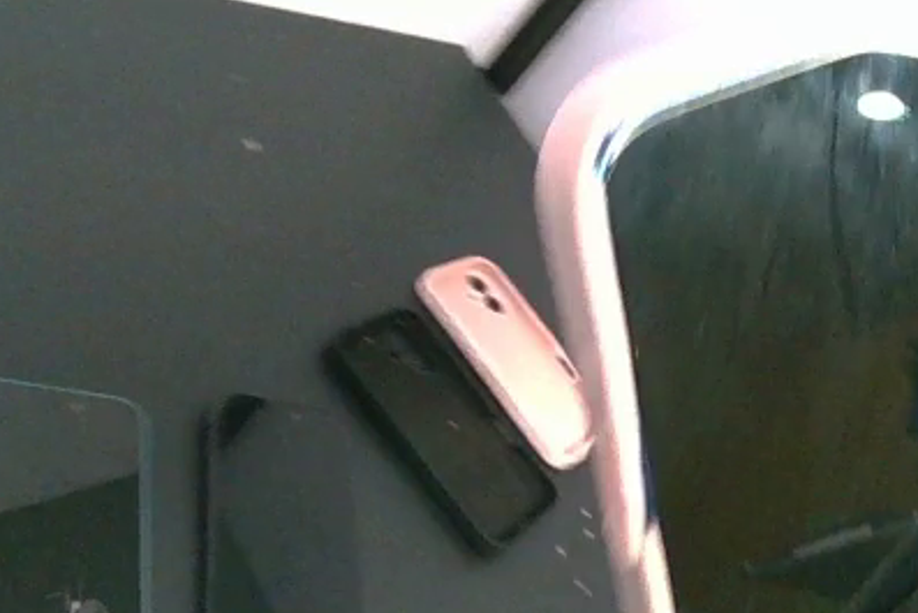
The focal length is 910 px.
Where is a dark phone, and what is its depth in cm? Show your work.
Location: (449, 431)
Endpoints: (365, 325), (524, 527)
Size in the image = √((524 - 365)² + (527 - 325)²) = 257 px
Physical size ≈ 14.7 cm
Depth = focal length · physical size / size in the image = 910 · 14.7 / 257 = 52.1 cm
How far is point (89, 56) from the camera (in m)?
0.515
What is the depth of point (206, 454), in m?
0.410
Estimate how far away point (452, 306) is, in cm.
58.4
